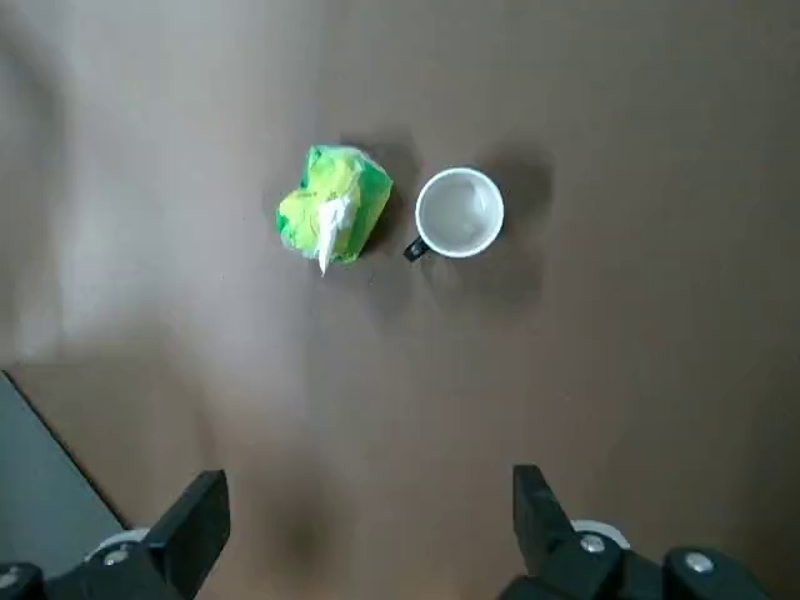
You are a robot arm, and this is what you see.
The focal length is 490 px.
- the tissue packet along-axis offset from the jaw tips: 38 centimeters
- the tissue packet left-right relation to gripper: left
